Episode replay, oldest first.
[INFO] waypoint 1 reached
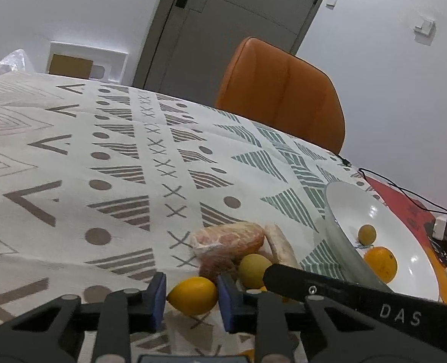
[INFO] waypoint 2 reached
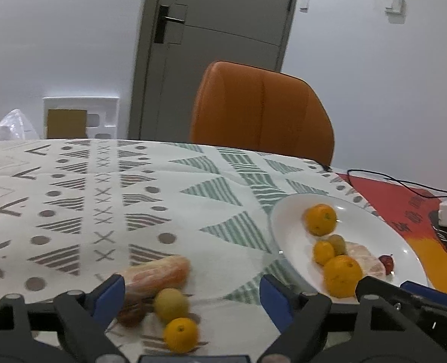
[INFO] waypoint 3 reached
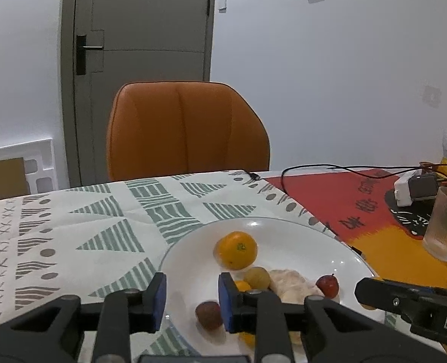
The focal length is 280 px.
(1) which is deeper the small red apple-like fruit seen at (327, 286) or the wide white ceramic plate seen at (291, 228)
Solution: The wide white ceramic plate
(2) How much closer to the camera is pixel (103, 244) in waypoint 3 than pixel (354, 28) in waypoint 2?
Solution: 772 mm
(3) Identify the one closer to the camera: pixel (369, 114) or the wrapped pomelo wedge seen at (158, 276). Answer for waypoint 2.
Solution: The wrapped pomelo wedge seen at (158, 276)
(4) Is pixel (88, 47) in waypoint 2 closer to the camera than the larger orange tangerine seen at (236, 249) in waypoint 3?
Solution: No
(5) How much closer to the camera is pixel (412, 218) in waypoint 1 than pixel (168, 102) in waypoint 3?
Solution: 152 mm
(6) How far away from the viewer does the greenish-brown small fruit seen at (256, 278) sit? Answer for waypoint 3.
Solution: Approximately 241 mm
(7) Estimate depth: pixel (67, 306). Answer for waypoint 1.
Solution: Approximately 77 mm
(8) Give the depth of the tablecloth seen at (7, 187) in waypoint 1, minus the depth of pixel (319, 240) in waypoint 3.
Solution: -130 mm
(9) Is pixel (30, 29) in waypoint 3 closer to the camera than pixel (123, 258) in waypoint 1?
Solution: No
